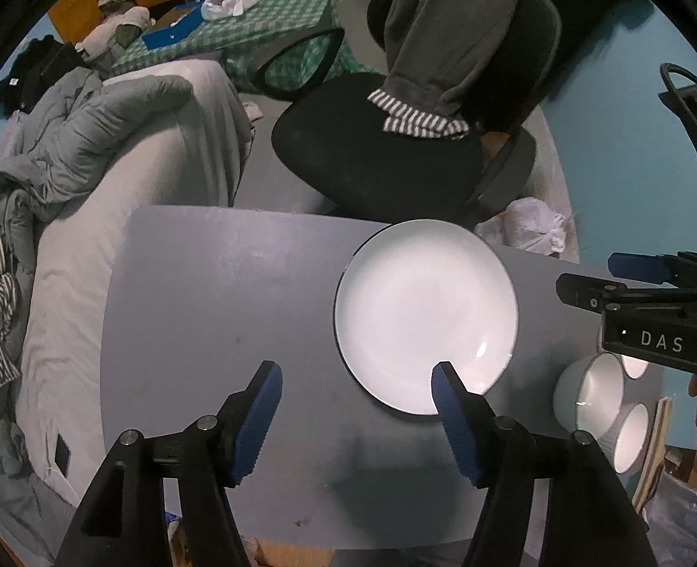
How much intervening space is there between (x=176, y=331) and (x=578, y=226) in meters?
0.920

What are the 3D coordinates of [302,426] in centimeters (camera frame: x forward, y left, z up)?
(24.8, 4.4, -13.6)

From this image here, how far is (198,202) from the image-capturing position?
2.578ft

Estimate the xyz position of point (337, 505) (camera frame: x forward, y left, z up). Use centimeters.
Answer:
(23.0, 1.3, -22.6)

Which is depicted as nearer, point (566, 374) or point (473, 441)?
point (473, 441)

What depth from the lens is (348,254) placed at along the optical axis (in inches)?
11.23

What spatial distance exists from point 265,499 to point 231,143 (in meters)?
1.032

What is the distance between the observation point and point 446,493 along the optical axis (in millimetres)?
238

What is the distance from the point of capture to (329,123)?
56.7 cm

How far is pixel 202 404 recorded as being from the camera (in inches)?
9.59

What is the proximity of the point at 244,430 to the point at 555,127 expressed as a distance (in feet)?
3.511

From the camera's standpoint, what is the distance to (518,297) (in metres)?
0.288

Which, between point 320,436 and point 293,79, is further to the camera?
point 293,79

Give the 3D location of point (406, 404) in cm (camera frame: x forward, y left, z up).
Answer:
(22.0, -4.8, -10.0)

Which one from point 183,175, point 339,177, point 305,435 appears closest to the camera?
point 305,435

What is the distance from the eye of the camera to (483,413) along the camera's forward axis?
79 millimetres

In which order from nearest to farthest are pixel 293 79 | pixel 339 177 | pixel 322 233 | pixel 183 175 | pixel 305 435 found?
1. pixel 305 435
2. pixel 322 233
3. pixel 339 177
4. pixel 183 175
5. pixel 293 79

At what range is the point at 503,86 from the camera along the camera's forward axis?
0.437 m

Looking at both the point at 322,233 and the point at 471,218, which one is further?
the point at 471,218

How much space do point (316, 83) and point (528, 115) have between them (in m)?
0.789

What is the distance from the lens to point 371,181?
0.545 m

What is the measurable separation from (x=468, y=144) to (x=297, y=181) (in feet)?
2.159

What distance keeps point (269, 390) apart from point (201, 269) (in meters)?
0.218
